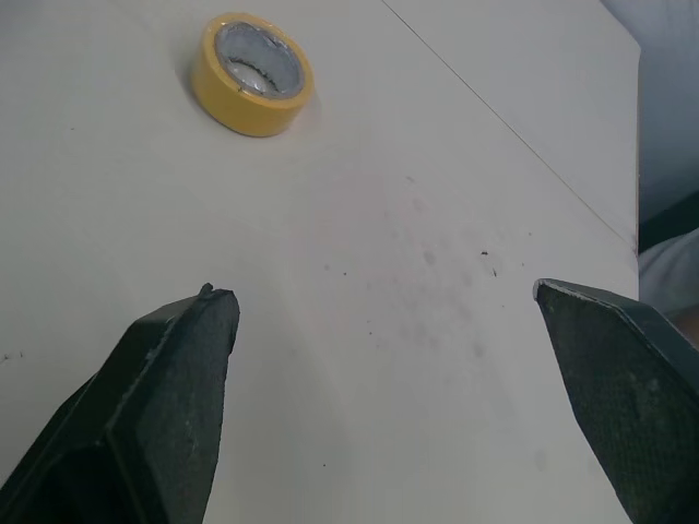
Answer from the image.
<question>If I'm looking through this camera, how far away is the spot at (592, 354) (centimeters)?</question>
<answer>It's about 7.8 centimeters away.</answer>
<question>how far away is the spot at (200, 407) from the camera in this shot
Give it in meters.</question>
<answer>Roughly 0.071 meters.</answer>
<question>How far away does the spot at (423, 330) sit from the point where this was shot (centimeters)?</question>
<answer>17.3 centimeters, roughly.</answer>
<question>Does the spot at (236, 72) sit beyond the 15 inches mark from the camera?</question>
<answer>No.</answer>
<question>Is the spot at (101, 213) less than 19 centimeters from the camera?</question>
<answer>Yes.</answer>
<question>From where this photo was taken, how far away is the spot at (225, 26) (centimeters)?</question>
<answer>15.7 centimeters or so.</answer>
